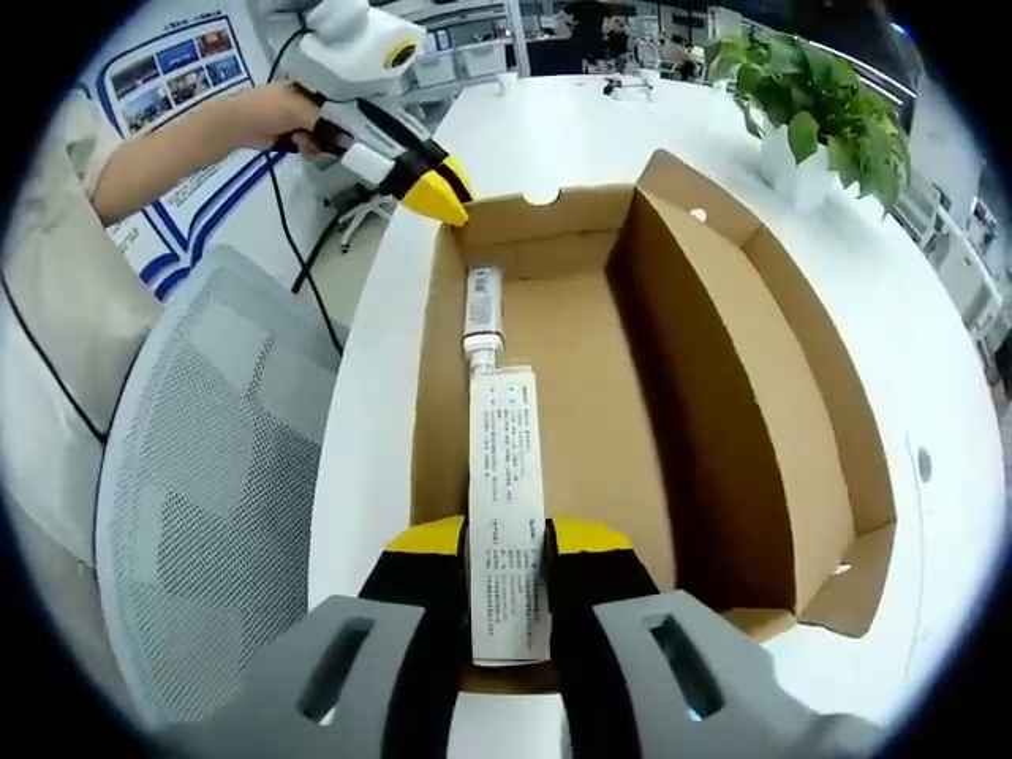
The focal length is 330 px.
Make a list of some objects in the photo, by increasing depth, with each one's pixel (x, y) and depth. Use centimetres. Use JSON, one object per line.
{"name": "open cardboard box", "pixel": [699, 400], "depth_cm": 17.0}
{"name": "white tube", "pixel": [483, 321], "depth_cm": 24.0}

